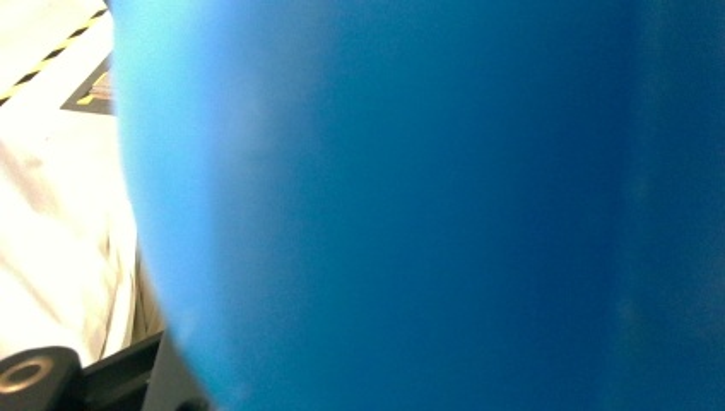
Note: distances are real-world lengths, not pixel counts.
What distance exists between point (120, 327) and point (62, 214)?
0.122 m

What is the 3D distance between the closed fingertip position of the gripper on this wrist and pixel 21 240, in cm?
36.2

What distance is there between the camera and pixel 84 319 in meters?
0.323

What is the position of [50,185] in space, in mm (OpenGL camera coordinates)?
(-306, 19, -363)

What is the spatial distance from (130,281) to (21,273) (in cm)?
9.9

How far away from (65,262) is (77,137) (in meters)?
1.209

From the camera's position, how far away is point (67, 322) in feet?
1.012

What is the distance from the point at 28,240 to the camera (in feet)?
1.044

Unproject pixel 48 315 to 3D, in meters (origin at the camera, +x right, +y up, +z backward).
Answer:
(-0.254, -0.090, -0.299)

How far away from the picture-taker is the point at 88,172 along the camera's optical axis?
40.3 centimetres

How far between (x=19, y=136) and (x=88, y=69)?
1.468 m

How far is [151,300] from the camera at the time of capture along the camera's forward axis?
1.345 ft

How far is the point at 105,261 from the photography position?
0.365 meters

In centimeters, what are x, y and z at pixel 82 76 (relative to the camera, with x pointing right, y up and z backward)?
(-112.5, 51.9, -148.7)

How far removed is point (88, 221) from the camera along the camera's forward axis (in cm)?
37.0

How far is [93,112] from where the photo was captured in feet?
4.548

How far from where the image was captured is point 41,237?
1.077 feet

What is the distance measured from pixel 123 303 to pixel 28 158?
6.76 inches

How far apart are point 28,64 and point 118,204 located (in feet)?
5.357
